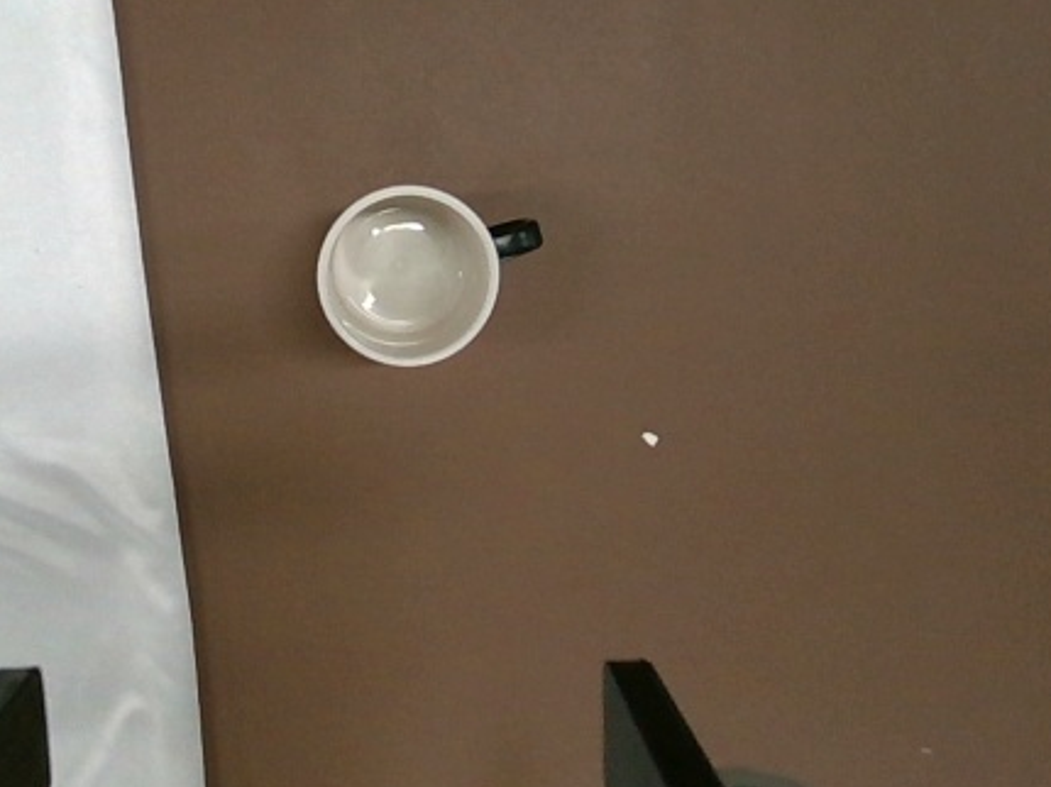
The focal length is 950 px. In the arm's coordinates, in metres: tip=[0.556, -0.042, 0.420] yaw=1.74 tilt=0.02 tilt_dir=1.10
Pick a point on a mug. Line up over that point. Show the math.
Mug: pixel (409, 257)
Going straight down, the gripper lands at: (355, 346)
Gap right in the image: about 0.033 m
Gap up in the image: about 0.053 m
Image right, in the arm's axes = (cos(yaw), sin(yaw)) = (cos(1.74), sin(1.74)) = (-0.168, 0.986)
Image up, in the arm's axes = (-sin(yaw), cos(yaw)) = (-0.986, -0.168)
Move = gap right * image right + gap up * image up = 0.033 * (-0.168, 0.986) + 0.053 * (-0.986, -0.168) = (-0.058, 0.024) m
Target = tip + move = (0.556, -0.042) + (-0.058, 0.024) = (0.498, -0.018) m
Distance to move = sqrt((-0.058)^2 + 0.024^2) = 0.063 m
Lined up before moving (within 0.02 m)? 0.063 >= 0.02, so no
